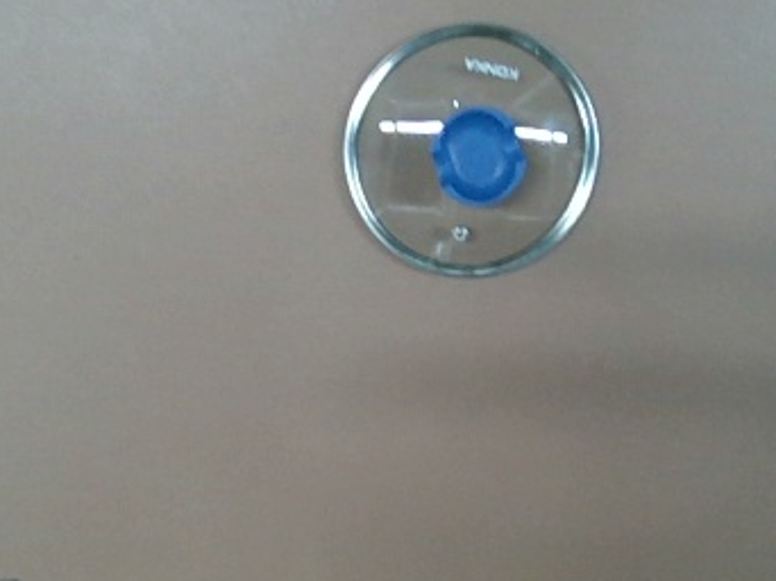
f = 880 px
[request] depth of the blue knob at column 479, row 157
A rough figure will do. Tell me briefly.
[reply] Roughly 55 cm.
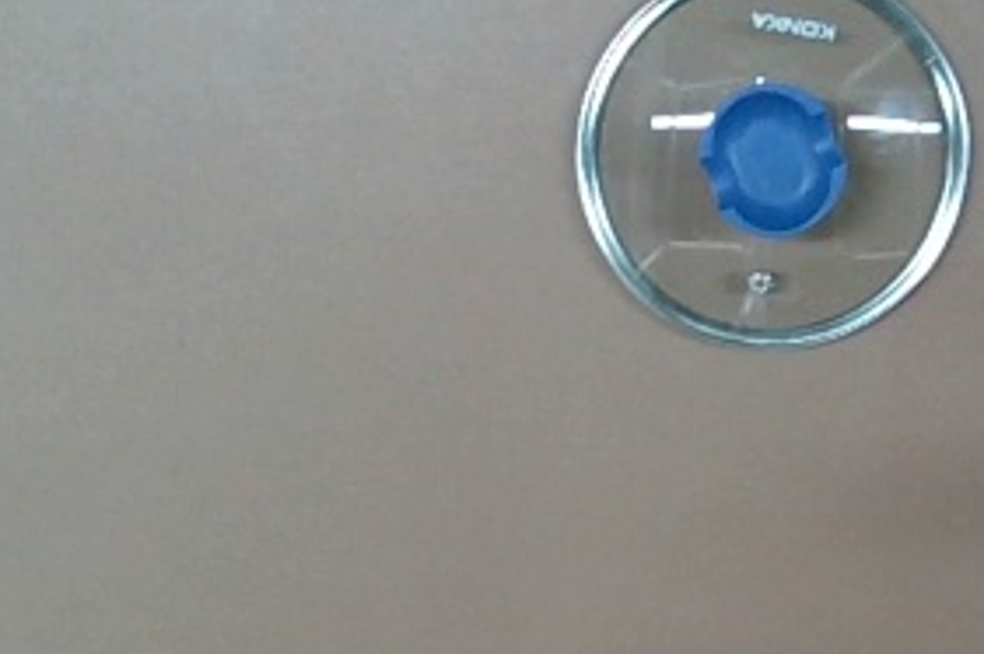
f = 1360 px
[request] depth of the blue knob at column 772, row 152
A rough figure will do. Tell me briefly.
[reply] Roughly 55 cm.
